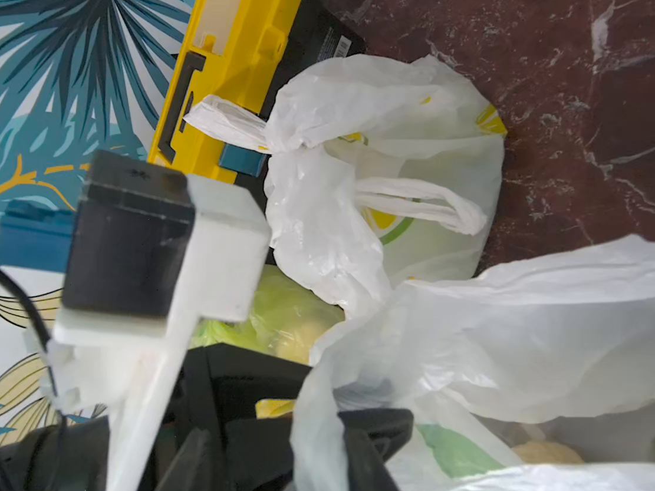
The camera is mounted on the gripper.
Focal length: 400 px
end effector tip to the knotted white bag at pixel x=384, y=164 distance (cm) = 27.0
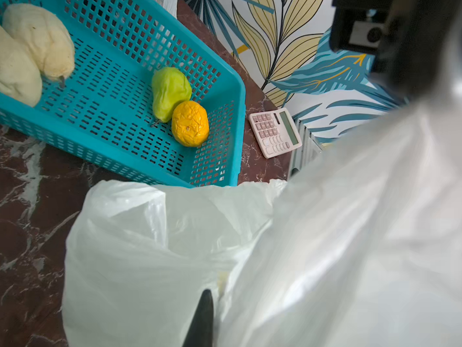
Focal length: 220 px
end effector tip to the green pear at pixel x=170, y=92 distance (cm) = 33.5
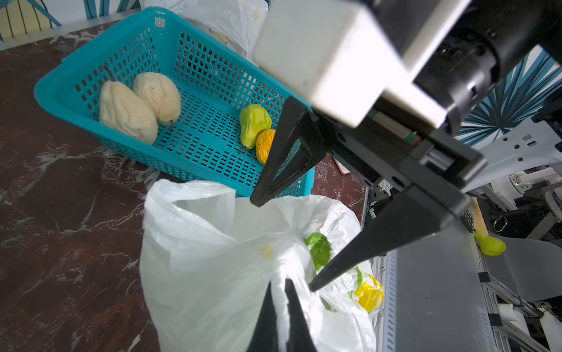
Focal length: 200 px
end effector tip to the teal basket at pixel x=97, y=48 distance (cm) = 35.4
